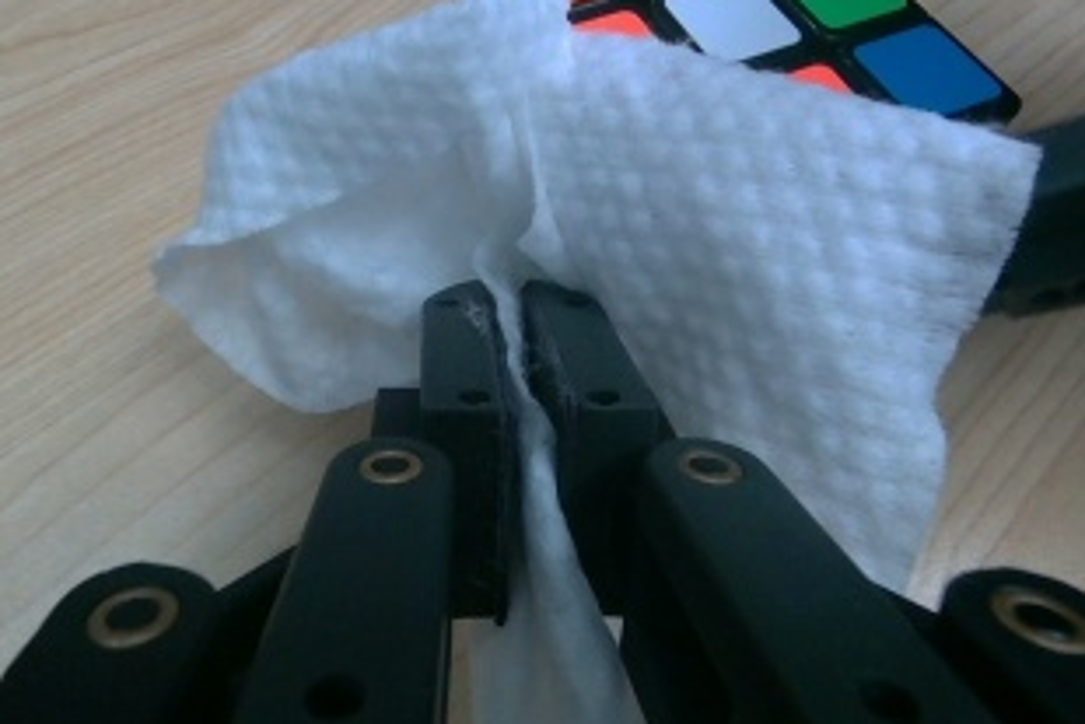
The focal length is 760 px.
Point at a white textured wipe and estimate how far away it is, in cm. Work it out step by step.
Pixel: (775, 215)
Edge pixels: (236, 94), (969, 317)
Apparent size = sqrt((969 - 236)^2 + (317 - 94)^2) = 766 px
True size: about 8.4 cm
Distance from the camera = focal length * true size / apparent size = 760 * 8.4 / 766 = 8.3 cm
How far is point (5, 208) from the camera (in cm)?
15.5
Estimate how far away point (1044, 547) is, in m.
0.125
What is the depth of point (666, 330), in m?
0.087
